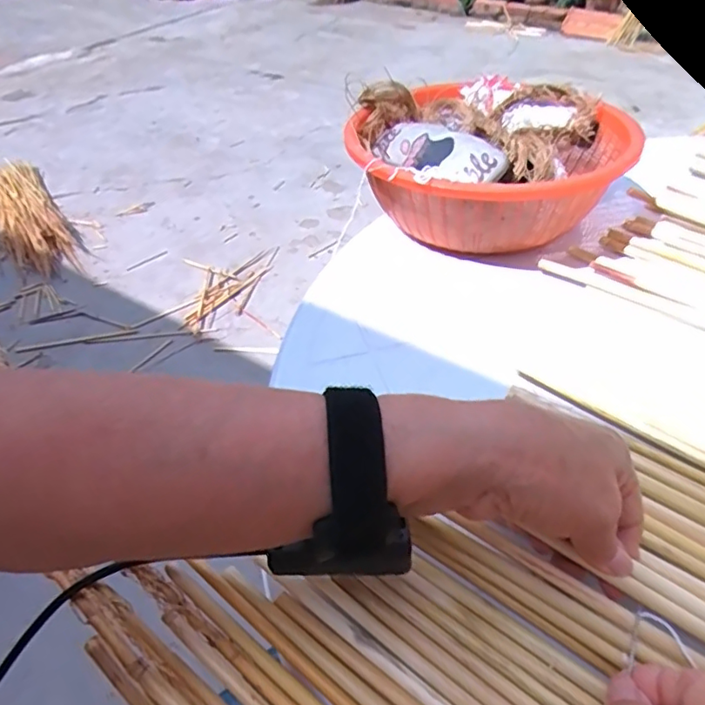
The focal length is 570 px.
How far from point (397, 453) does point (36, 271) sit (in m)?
1.950

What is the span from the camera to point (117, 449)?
0.202 metres

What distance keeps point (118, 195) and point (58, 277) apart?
530 mm

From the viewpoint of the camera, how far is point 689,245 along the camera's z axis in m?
0.521

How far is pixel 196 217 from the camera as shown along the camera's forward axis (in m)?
1.795

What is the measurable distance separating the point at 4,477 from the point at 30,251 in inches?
75.47

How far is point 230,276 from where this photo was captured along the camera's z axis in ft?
5.470

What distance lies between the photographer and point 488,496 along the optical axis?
0.769 ft

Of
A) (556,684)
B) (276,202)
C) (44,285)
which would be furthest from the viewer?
(276,202)

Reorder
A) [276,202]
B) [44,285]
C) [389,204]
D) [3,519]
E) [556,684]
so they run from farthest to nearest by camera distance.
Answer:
[276,202] → [44,285] → [389,204] → [556,684] → [3,519]

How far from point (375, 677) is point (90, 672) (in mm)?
900

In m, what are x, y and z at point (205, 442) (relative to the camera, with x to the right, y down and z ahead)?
(-0.054, 0.033, 0.210)

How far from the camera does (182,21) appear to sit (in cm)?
242.9

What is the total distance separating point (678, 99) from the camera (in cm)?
210.2

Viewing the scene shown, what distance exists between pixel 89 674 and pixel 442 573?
919mm

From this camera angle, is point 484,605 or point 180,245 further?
point 180,245

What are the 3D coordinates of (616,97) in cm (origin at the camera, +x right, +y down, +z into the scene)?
(98.5, -95.0, 211.3)

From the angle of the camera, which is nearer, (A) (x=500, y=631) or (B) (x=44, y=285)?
(A) (x=500, y=631)

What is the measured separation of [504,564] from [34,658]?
980mm

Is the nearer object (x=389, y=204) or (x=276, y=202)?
(x=389, y=204)

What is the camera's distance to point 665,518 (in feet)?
1.048

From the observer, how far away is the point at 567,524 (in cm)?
23.1

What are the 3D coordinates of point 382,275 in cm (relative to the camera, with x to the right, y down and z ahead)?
(3.2, -8.1, 59.8)
